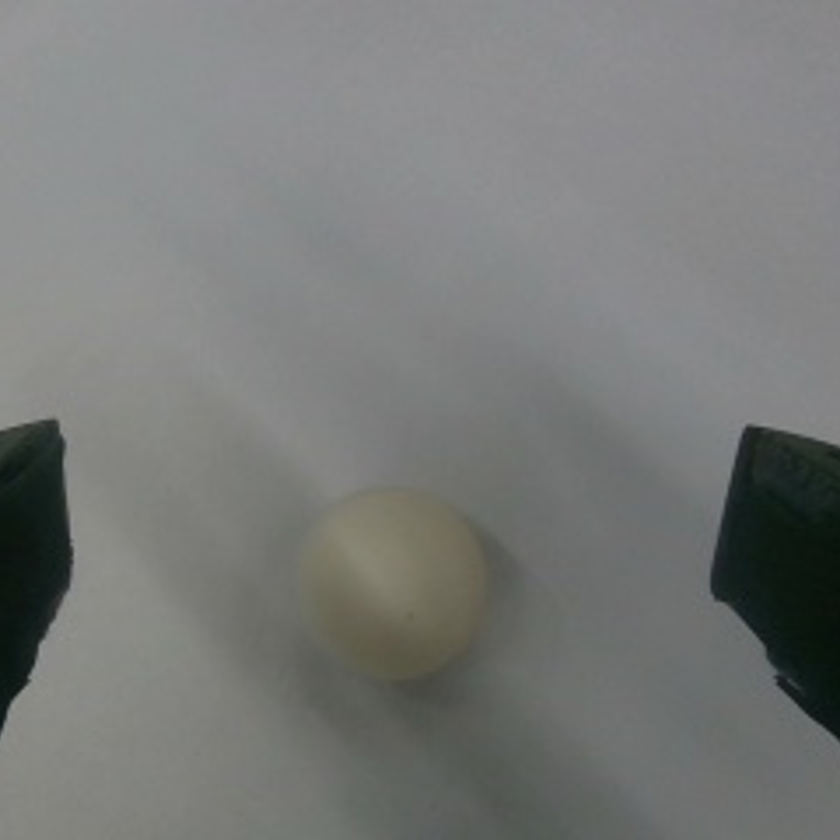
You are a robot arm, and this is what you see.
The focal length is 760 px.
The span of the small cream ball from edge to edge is 4 centimetres.
